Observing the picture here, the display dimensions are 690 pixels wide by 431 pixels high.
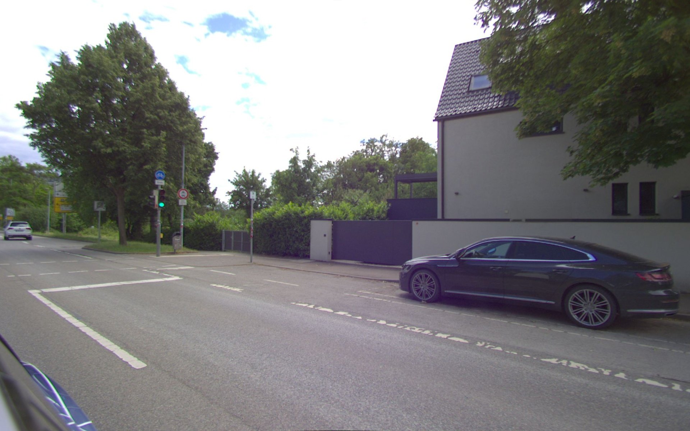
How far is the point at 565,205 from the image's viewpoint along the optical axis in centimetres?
1369

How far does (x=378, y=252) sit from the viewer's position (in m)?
13.9

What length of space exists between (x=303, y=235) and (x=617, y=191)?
1238cm

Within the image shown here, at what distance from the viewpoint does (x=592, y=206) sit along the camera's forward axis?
43.4ft

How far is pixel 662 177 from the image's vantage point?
12256 millimetres

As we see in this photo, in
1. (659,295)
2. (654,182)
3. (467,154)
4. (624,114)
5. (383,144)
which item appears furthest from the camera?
(383,144)

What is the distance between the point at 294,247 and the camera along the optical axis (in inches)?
664

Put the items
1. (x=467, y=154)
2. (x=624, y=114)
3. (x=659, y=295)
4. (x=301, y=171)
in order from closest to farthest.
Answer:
(x=659, y=295)
(x=624, y=114)
(x=467, y=154)
(x=301, y=171)

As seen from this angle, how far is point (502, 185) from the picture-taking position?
1486cm

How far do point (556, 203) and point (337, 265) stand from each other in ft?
28.9

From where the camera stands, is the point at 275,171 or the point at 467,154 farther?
the point at 275,171

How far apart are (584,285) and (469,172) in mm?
10524

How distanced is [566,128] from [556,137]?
10.00 feet

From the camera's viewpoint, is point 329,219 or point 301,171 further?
point 301,171

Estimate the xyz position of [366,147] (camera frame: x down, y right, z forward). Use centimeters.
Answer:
(-1379, 562, 7646)

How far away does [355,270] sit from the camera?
12651mm

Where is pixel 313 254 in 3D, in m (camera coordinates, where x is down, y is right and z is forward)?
(1.71, -1.15, 15.83)

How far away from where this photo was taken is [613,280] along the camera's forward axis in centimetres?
544

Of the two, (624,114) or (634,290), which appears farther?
(624,114)

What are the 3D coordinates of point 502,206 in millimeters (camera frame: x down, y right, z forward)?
(-315, 6755, 14840)

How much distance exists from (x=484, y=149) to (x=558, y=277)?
34.2 ft

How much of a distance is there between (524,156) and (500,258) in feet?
31.5

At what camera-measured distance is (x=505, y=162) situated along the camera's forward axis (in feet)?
48.6
